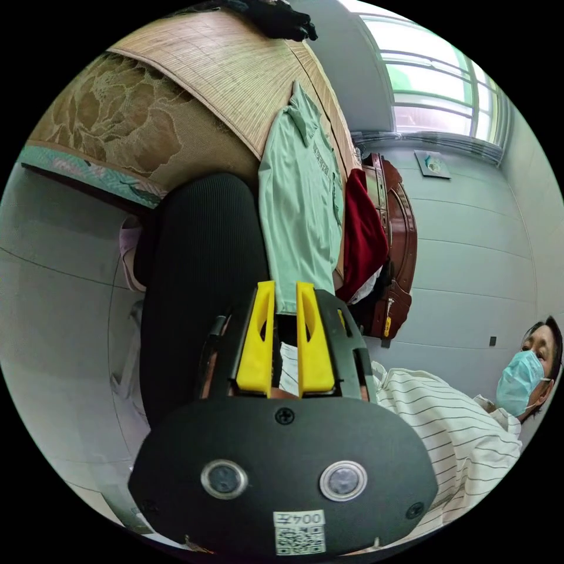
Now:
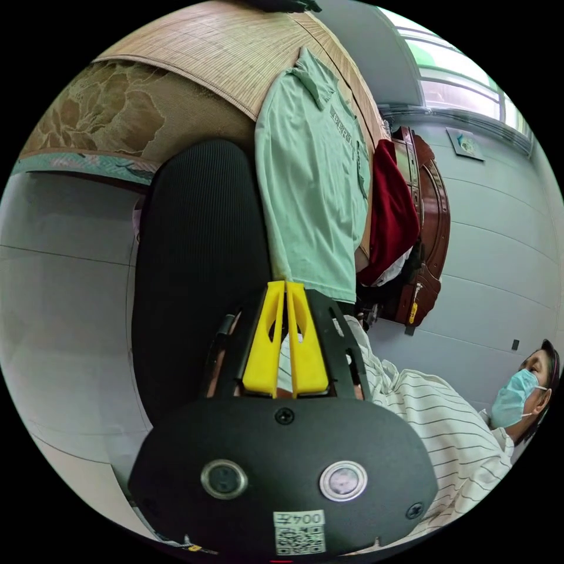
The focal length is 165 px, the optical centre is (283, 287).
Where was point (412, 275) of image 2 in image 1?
[384, 292]
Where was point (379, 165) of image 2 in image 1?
[351, 193]
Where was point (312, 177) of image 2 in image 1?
[299, 210]
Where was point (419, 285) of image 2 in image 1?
[390, 300]
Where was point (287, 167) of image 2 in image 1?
[281, 202]
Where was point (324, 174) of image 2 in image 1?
[308, 207]
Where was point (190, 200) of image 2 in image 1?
[211, 229]
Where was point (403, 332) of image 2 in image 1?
[380, 345]
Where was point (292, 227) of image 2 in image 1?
[282, 254]
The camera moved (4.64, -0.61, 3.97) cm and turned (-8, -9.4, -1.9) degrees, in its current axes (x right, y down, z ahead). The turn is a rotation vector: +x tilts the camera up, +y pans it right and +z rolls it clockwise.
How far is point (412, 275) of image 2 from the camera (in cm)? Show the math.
In image 1: (384, 292)
Lens distortion: too large to triangulate
Depth by eye ≈ 103.6 cm
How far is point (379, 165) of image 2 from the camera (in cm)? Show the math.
In image 1: (351, 193)
Lens distortion: too large to triangulate
Depth by eye ≈ 75.0 cm
